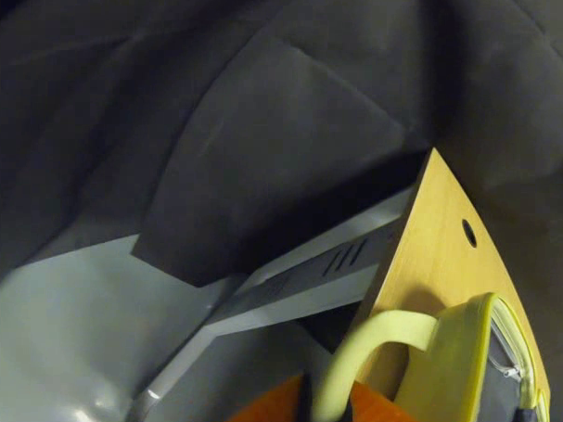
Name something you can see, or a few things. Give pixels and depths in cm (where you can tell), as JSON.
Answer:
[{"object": "suitcase", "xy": [453, 372], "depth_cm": 10.9}, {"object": "wooden table", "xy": [434, 222]}]

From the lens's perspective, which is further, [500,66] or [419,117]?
[419,117]

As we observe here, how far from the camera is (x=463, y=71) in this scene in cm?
41.2

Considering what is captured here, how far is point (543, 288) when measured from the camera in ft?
1.470

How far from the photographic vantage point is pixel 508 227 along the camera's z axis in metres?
0.504

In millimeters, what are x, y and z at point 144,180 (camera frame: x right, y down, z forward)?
(-323, -91, 645)

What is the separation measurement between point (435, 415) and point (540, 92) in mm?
577

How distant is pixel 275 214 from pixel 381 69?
450 millimetres

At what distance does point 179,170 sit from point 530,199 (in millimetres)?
754

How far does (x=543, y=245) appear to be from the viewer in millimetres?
445

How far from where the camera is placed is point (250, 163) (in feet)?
2.079

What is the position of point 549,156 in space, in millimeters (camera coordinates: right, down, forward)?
(506, -153, 395)

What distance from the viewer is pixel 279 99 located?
542 mm

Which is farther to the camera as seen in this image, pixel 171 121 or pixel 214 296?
pixel 214 296

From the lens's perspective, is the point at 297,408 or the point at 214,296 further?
the point at 214,296

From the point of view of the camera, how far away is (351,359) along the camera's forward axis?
4.43 inches

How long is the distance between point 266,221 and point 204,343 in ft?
1.350

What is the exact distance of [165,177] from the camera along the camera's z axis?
2.123 feet
